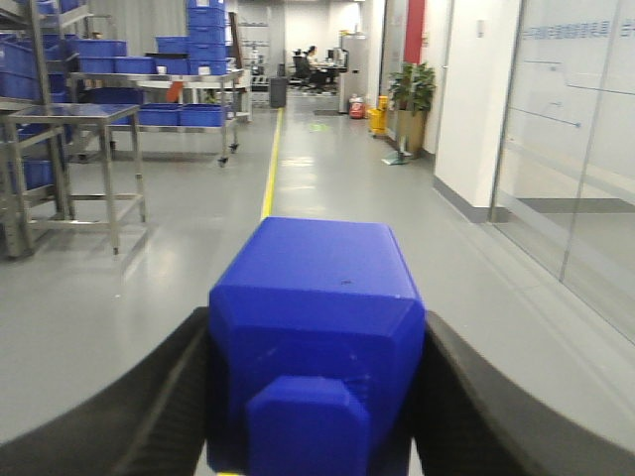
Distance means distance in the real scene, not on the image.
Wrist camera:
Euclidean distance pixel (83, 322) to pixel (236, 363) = 2.26 metres
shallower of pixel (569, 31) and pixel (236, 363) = pixel (236, 363)
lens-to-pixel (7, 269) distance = 2.58 metres
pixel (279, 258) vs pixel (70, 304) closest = pixel (279, 258)
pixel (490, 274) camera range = 2.64 metres
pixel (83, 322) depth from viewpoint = 2.09 metres
